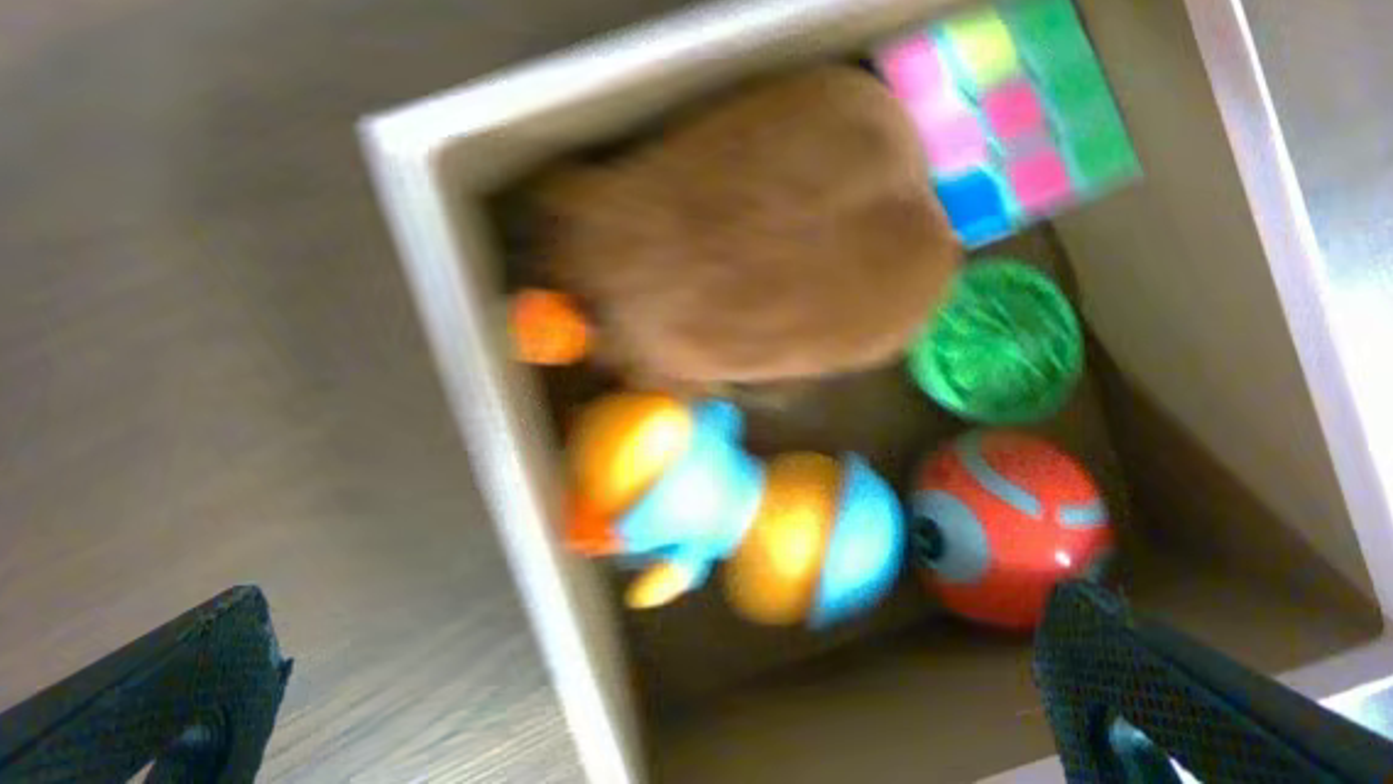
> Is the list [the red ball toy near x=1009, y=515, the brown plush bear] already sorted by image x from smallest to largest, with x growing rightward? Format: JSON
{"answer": "no"}
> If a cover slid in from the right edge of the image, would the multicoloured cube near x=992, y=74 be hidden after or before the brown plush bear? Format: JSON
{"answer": "before"}
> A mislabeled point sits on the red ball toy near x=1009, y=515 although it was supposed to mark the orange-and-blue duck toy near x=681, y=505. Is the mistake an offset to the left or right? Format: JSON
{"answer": "right"}
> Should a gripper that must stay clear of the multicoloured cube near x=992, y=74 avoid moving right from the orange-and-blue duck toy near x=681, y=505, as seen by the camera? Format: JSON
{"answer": "yes"}
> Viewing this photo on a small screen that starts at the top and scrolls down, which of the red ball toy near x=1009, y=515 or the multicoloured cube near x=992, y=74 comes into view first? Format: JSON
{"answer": "the multicoloured cube"}
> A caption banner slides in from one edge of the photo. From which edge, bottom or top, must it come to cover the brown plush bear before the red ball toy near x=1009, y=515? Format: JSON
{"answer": "top"}
